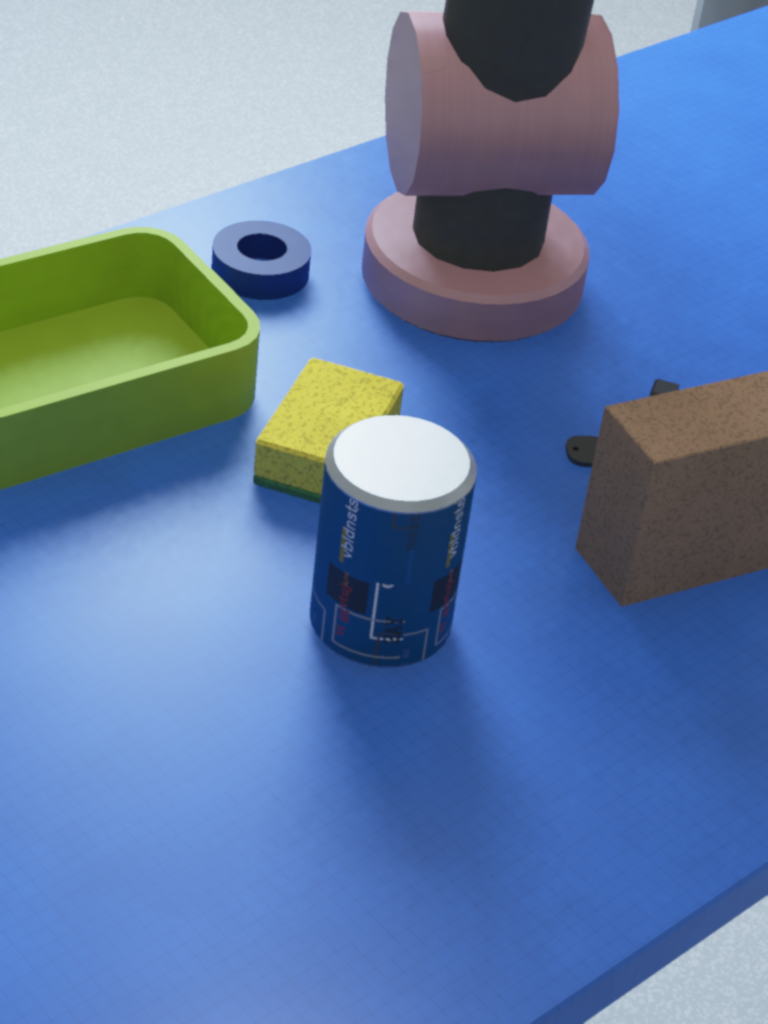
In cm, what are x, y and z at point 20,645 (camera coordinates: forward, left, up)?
(103.2, 18.2, -6.7)

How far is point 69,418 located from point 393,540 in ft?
0.75

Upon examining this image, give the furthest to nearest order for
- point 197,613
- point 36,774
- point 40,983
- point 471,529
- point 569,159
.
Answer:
1. point 569,159
2. point 471,529
3. point 197,613
4. point 36,774
5. point 40,983

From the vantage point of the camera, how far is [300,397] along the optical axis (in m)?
1.16

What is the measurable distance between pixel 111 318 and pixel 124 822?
1.314 feet

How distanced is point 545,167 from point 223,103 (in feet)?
6.35

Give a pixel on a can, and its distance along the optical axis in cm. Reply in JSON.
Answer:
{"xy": [391, 540], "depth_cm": 98.6}

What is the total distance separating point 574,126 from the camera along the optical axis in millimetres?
1206

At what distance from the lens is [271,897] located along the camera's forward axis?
925 millimetres

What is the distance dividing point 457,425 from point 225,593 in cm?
20.4

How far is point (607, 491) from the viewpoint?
108.6 centimetres

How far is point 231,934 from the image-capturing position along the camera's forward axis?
90.7cm

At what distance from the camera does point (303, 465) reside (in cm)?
112.7

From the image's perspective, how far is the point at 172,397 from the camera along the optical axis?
1.15 metres

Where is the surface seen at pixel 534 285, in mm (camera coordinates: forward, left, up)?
(1267, -92, 139)

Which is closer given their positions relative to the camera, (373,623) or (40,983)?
(40,983)

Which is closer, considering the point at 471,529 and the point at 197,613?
the point at 197,613

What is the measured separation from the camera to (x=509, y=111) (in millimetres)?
1194
